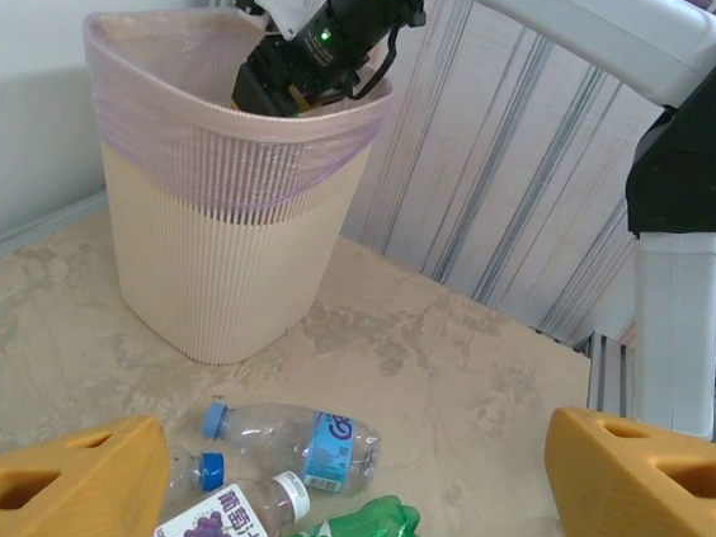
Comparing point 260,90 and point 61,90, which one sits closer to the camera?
point 260,90

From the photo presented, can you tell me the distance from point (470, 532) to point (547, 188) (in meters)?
0.458

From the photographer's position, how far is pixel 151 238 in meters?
0.455

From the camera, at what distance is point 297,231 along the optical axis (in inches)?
18.10

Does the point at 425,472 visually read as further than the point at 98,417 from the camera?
Yes

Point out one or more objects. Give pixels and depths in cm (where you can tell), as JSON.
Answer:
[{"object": "clear blue-label bottle", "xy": [295, 438]}, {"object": "green bottle", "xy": [359, 533], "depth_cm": 38.5}, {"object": "grape-label bottle", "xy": [215, 524], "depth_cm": 37.7}, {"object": "bin", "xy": [220, 248], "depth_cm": 43.0}]

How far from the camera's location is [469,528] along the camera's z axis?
473mm

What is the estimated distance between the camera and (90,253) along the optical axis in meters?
0.624

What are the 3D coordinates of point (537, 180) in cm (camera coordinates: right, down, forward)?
(25.4, -12.4, 70.1)

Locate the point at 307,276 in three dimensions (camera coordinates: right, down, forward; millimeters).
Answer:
(-56, 8, 553)

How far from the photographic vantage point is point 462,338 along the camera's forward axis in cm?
68.0

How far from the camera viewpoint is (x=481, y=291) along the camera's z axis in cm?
82.2

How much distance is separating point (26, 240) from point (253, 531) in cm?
48.4

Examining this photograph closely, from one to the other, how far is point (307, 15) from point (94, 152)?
1.555 feet

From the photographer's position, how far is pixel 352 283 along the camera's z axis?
0.712 metres

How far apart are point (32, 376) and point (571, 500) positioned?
0.529 meters

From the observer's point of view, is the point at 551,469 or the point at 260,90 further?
the point at 260,90

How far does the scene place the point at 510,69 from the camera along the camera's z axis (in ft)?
2.126
